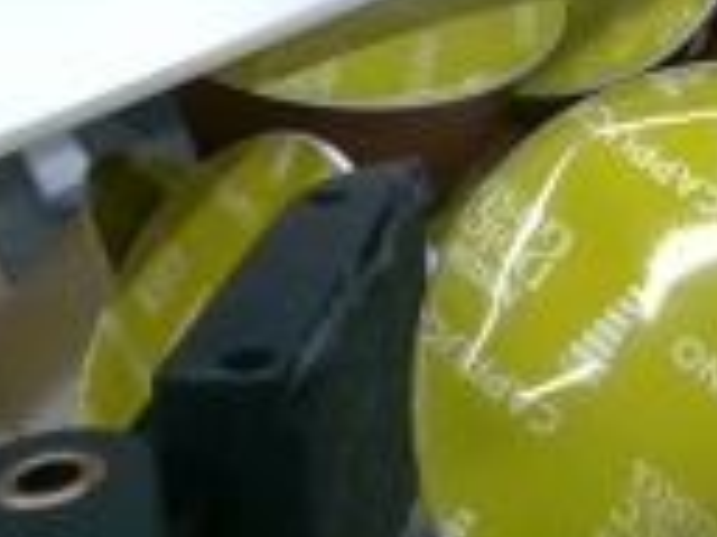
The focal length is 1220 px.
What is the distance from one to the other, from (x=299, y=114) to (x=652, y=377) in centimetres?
6.1

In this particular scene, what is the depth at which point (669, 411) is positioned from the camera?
84 mm

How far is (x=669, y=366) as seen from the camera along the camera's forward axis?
84 mm

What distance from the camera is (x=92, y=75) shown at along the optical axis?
0.125 m

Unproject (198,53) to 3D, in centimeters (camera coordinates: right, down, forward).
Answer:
(-1.5, -2.1, 12.4)

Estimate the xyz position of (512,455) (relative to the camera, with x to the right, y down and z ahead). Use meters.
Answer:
(0.011, 0.013, 0.087)

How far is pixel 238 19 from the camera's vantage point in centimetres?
12.8

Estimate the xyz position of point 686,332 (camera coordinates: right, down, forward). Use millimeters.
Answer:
(23, 5, 84)

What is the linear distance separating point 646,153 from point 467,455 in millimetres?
25

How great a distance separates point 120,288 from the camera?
0.151m

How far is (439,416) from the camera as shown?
0.090 m

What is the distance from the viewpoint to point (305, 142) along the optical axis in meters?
0.135

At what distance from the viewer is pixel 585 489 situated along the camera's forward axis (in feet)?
0.279

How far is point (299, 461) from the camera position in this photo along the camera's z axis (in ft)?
0.237
